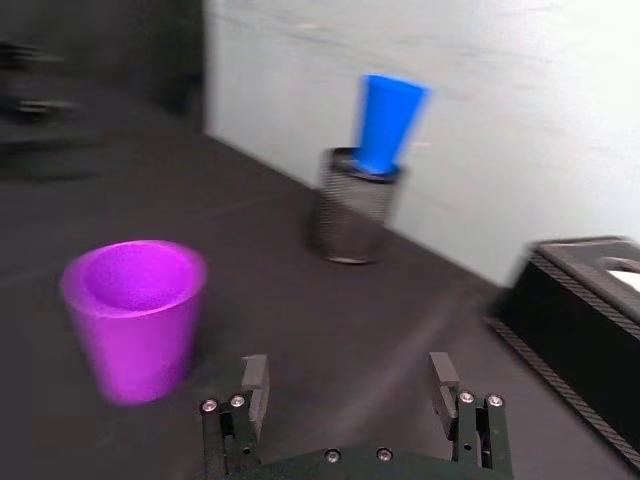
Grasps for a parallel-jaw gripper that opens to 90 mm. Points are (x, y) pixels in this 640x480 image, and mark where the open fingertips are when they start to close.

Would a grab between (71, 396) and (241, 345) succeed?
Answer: No

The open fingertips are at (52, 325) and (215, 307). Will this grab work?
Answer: Yes

